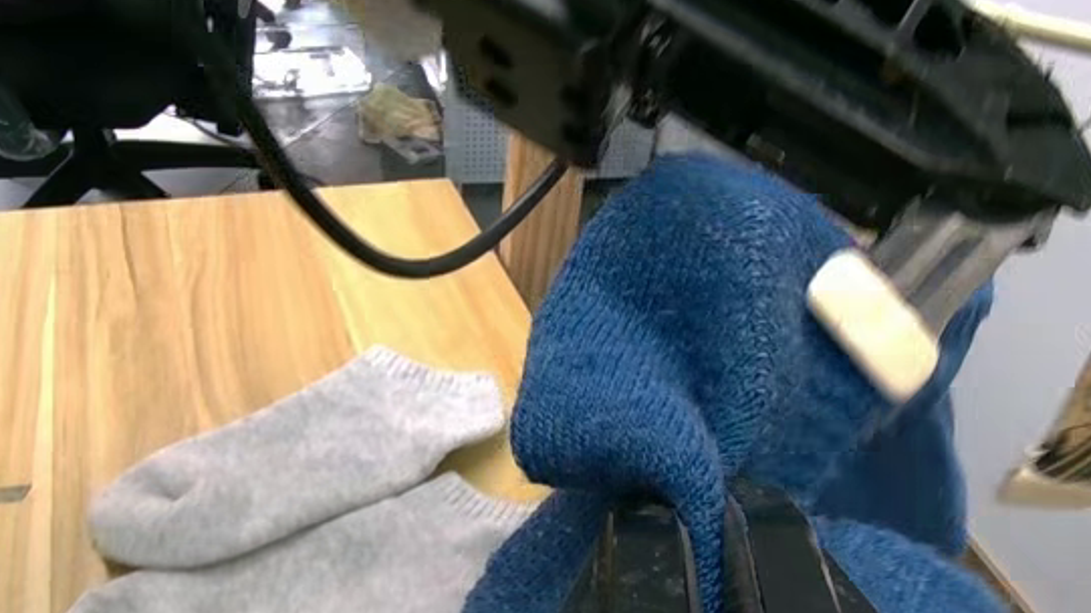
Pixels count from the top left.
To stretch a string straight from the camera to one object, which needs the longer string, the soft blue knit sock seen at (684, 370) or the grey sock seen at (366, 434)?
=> the grey sock
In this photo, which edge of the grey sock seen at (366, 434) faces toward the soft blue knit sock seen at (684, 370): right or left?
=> right
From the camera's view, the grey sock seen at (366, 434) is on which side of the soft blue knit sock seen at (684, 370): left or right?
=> left
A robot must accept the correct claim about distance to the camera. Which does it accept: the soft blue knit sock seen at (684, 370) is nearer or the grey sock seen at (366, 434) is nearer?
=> the soft blue knit sock is nearer
